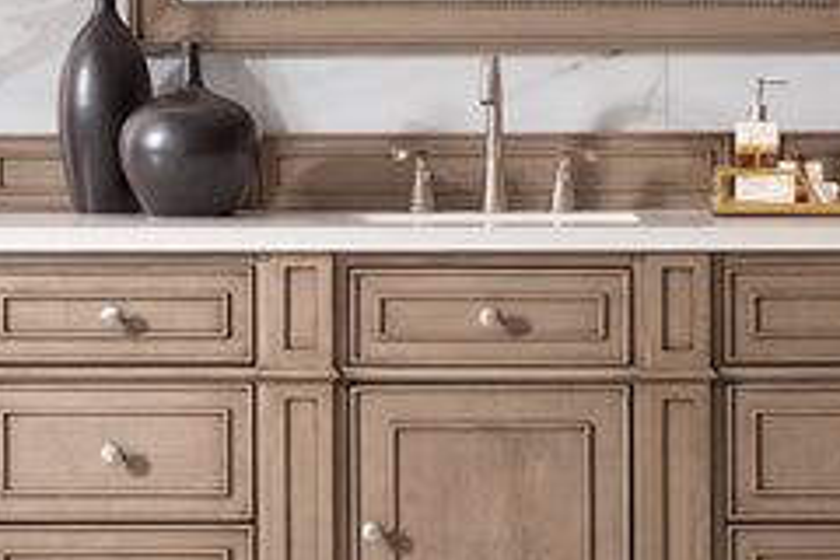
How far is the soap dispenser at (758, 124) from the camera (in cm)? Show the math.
Opposite edges: (759, 76), (757, 170)
True span ≈ 13.5 cm
Apparent span = √((759 - 757)² + (170 - 76)²) = 94 px
Focal length ≈ 2190 px
Depth = focal length · true span / apparent span = 2190 · 13.5 / 94 = 314.5 cm
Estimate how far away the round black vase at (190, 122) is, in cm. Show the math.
Opposite edges: (192, 44), (191, 219)
True span ≈ 24.1 cm
Apparent span = √((192 - 191)² + (219 - 44)²) = 175 px
Depth = focal length · true span / apparent span = 2190 · 24.1 / 175 = 301.6 cm
